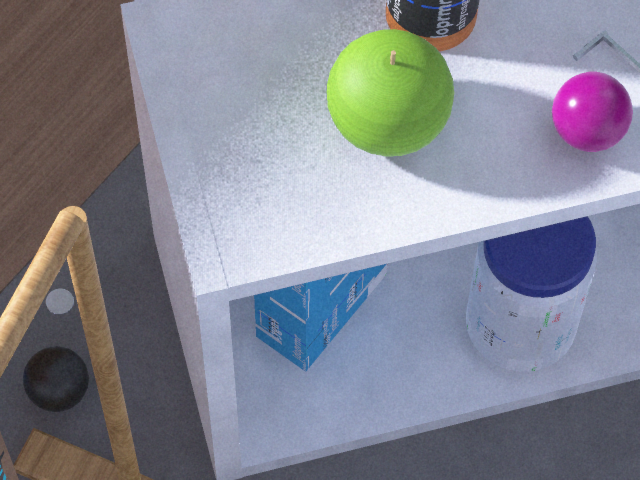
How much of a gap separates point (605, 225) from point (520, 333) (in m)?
0.145

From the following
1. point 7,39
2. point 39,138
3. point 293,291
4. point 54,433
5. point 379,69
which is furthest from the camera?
point 39,138

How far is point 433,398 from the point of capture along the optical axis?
1356 mm

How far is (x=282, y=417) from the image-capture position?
4.427 ft

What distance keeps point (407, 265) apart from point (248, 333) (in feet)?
0.385

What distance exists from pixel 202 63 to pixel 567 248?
26.5 centimetres

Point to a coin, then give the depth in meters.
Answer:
(59, 301), 1.400 meters

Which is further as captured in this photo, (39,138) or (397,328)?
(39,138)

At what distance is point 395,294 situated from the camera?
4.555 feet

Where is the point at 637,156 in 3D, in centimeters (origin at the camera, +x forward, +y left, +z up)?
(112.0, -17.1, 4.5)

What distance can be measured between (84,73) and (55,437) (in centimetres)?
61.3

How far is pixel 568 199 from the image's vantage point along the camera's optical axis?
1108mm

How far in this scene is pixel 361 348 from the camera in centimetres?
137.1

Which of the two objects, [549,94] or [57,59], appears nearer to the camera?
[549,94]

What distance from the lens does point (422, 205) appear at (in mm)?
1106

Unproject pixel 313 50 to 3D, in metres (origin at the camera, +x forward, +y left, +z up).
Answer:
(1.148, 0.004, 0.105)

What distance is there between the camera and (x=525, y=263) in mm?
1256

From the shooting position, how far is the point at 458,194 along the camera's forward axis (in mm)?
1109
